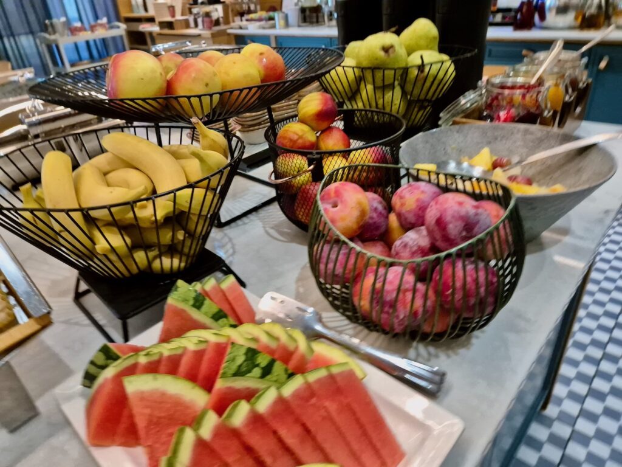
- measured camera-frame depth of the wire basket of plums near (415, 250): 0.54 metres
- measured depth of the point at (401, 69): 0.91 metres
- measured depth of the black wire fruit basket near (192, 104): 0.64 metres
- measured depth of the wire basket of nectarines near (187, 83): 0.63 metres
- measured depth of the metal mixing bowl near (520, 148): 0.78 metres
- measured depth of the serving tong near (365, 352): 0.52 metres
